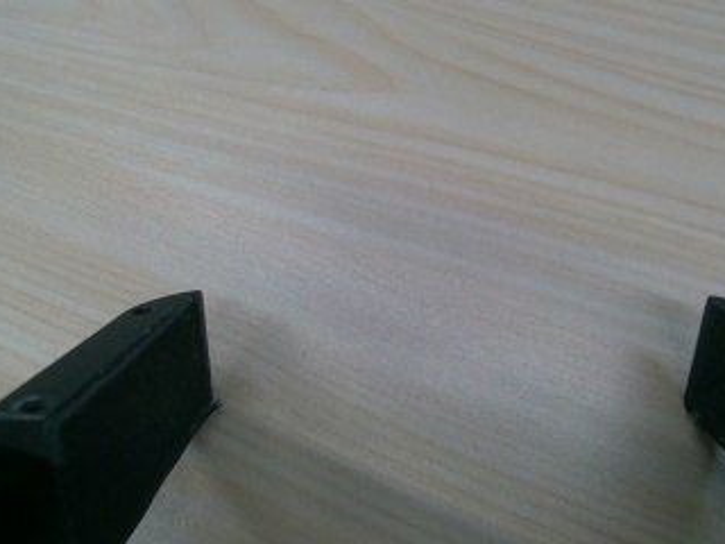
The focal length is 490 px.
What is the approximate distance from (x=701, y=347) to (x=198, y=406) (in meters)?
0.09

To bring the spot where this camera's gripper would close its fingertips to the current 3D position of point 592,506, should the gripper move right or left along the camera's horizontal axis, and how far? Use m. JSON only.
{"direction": "right", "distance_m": 0.026}

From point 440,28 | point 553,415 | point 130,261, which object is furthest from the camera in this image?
point 440,28

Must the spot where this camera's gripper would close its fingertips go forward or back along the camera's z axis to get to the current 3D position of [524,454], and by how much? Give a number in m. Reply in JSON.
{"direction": "back", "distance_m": 0.017}

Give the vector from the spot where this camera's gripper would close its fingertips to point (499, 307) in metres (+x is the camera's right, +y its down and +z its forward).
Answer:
(0.013, 0.001, -0.005)

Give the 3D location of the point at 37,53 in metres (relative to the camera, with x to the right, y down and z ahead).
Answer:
(-0.094, -0.064, 0.150)

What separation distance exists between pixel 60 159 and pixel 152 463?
96mm

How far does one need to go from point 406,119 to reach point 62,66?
10.1cm

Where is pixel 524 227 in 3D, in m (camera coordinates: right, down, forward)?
(0.039, -0.010, 0.115)

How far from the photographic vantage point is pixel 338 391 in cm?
10.2

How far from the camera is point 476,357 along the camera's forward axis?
10.3 cm

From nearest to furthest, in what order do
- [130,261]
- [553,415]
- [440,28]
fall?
[553,415], [130,261], [440,28]

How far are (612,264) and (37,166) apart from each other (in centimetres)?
14.5

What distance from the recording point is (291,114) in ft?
0.44

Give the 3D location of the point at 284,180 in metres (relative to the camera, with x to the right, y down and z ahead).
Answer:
(-0.019, -0.023, 0.125)

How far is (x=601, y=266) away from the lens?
109 millimetres

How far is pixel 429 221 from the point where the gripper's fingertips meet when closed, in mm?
19

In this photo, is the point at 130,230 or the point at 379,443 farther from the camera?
the point at 130,230

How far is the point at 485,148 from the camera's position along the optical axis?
125 millimetres

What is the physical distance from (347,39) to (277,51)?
0.02 metres

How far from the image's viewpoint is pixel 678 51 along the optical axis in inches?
5.34

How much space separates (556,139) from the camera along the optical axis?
4.92 inches

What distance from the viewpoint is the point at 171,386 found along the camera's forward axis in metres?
0.07

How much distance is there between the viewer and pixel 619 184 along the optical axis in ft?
0.39

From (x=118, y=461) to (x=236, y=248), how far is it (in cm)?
6.1

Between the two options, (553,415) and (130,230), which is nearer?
(553,415)

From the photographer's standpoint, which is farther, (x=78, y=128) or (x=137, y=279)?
(x=78, y=128)
